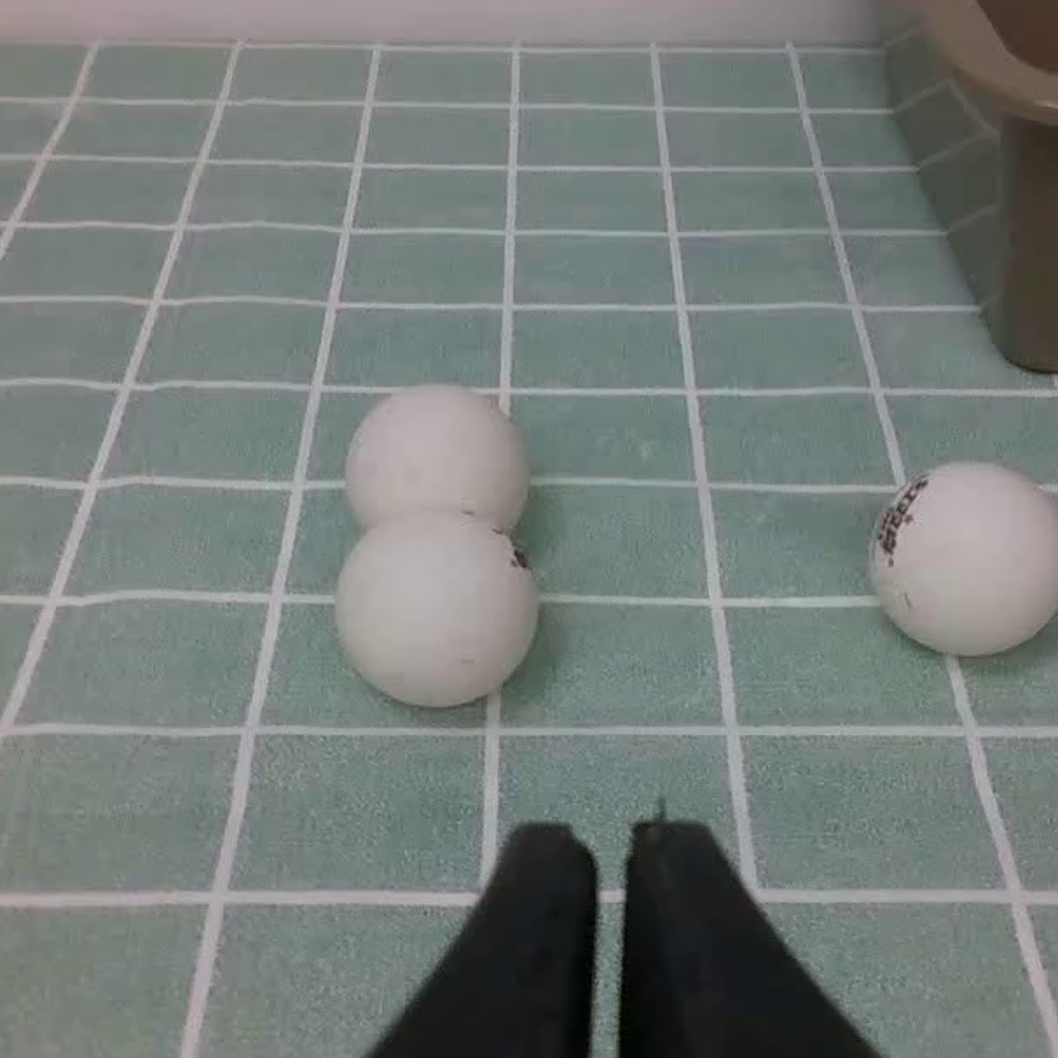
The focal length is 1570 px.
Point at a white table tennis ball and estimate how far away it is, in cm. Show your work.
Position in the image: (971, 536)
Endpoints: (970, 463), (970, 655)
Apparent span = 655 - 463 = 192 px
True span ≈ 3.9 cm
Distance = focal length × true span / apparent span = 1570 × 3.9 / 192 = 31.9 cm
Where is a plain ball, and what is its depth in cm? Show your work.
Position in the image: (437, 449)
Endpoints: (348, 455), (526, 457)
Apparent span = √((526 - 348)² + (457 - 455)²) = 178 px
True span ≈ 3.8 cm
Distance = focal length × true span / apparent span = 1570 × 3.8 / 178 = 33.5 cm
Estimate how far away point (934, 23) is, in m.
0.362
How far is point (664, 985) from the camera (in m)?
0.092
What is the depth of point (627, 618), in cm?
33.6
